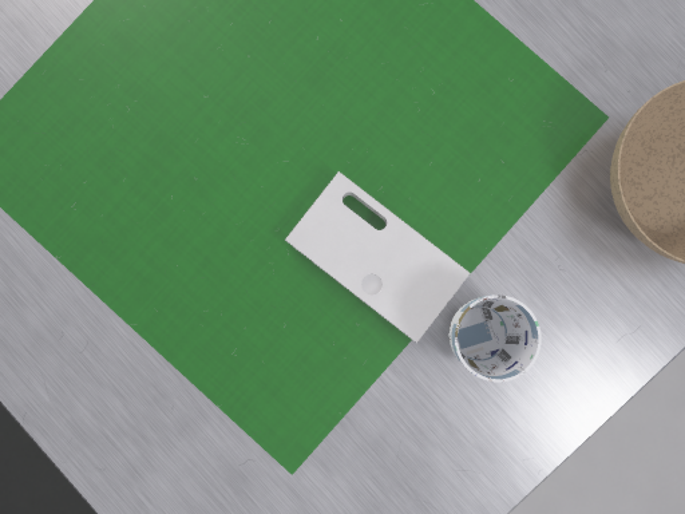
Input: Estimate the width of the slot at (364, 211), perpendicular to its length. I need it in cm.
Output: Around 1.1 centimetres
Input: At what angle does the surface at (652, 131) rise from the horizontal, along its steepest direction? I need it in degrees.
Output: Around 53 degrees
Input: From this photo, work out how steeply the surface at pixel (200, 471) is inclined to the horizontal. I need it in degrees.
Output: Around 0 degrees
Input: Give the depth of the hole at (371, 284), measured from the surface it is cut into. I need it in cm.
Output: Around 0.3 centimetres
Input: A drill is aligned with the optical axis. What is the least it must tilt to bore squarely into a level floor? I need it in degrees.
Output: Around 3 degrees
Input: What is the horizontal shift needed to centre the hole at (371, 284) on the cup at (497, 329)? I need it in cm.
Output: Around 8.7 centimetres
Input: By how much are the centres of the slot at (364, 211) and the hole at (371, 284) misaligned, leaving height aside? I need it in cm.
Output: Around 5.3 centimetres
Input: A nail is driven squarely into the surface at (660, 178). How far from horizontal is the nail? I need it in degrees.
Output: Around 90 degrees
